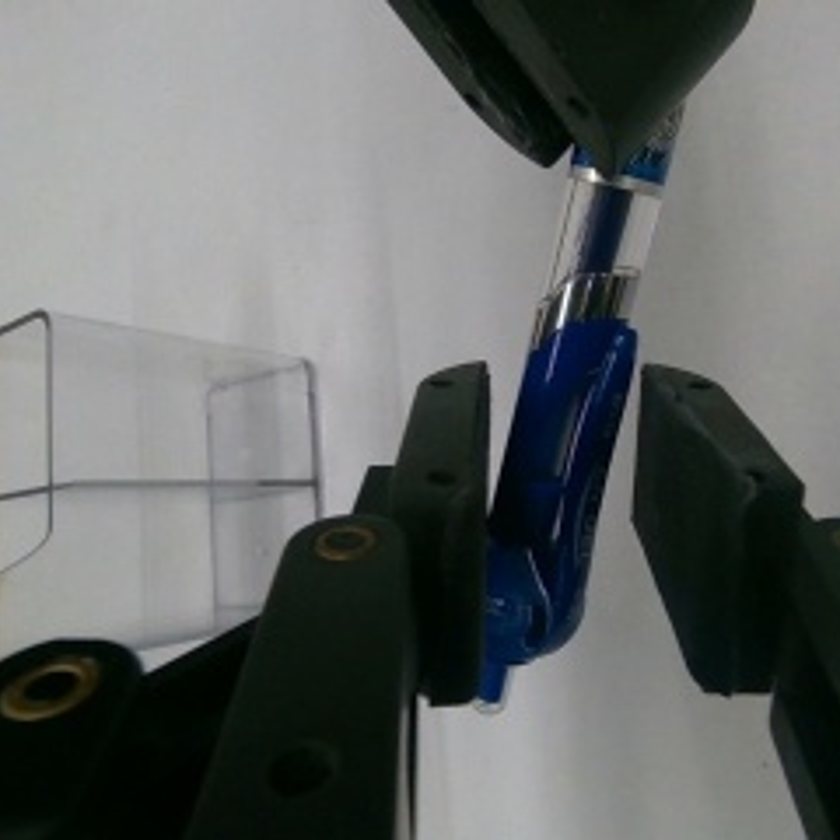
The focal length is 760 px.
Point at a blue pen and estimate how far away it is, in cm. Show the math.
Pixel: (582, 341)
Opposite edges: (518, 396), (621, 417)
Size in the image = √((621 - 518)² + (417 - 396)²) = 105 px
Actual size ≈ 1.2 cm
Depth = focal length · actual size / size in the image = 760 · 1.2 / 105 = 8.7 cm
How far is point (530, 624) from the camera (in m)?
0.09
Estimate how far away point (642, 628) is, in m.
0.19
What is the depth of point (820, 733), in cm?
6.5
